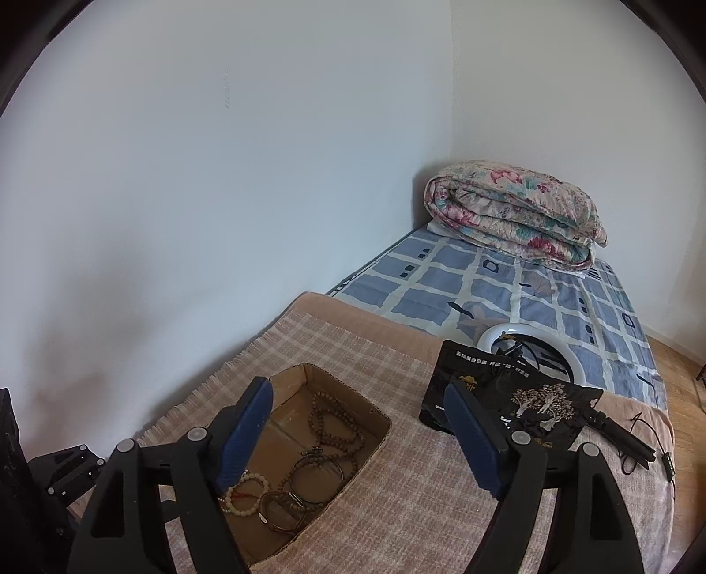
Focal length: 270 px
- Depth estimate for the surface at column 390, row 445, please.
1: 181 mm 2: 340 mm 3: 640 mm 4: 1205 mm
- 2
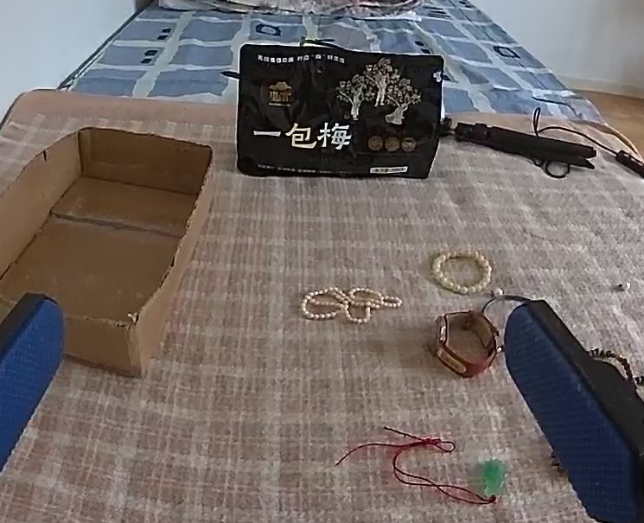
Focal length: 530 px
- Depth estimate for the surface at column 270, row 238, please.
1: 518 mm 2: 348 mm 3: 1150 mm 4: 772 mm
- 1
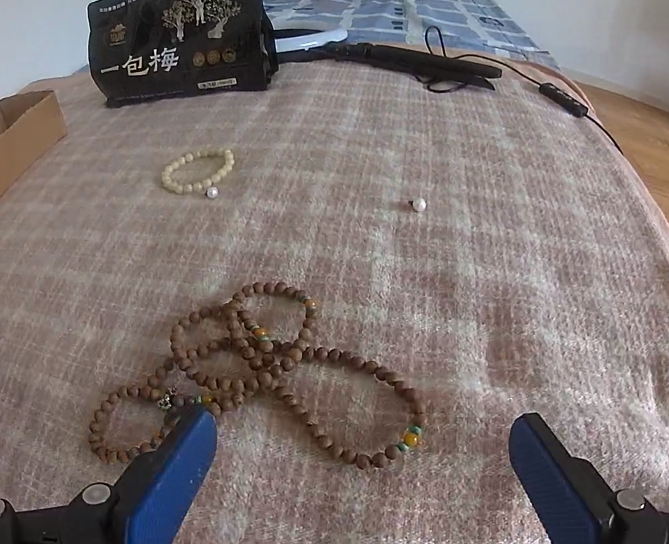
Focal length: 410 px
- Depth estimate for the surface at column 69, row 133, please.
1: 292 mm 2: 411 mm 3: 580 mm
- 2
